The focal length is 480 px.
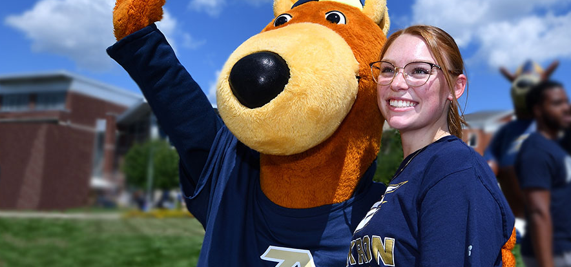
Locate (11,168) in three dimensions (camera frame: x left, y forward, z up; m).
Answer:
(1.48, 2.64, -0.19)

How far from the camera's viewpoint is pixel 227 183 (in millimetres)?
1431

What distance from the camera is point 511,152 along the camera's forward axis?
2.75 meters

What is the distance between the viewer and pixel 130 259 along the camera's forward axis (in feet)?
19.6

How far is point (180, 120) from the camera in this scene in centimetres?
138

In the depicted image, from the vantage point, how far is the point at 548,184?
246 centimetres

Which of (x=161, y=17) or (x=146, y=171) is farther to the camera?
(x=146, y=171)

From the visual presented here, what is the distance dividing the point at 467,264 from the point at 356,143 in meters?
0.60

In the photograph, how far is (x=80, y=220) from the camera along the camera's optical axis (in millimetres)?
4652

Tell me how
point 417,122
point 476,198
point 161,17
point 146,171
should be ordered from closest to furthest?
point 476,198
point 417,122
point 161,17
point 146,171

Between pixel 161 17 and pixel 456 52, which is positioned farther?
pixel 161 17

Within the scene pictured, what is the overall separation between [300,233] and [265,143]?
0.29 meters

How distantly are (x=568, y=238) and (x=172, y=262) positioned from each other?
437cm

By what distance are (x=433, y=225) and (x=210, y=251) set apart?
28.3 inches

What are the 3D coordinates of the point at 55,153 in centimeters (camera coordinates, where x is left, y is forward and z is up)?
(146, 308, -13)

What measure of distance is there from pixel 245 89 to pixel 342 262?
54 centimetres

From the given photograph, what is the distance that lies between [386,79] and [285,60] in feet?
0.80

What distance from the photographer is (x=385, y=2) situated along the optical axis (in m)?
1.63

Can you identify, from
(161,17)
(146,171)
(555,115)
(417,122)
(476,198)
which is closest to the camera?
(476,198)

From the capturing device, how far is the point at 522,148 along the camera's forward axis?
8.47 feet

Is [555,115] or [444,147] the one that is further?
[555,115]

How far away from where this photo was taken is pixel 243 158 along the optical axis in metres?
1.47

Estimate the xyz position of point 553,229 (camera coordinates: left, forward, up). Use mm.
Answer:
(-1447, 2500, -518)
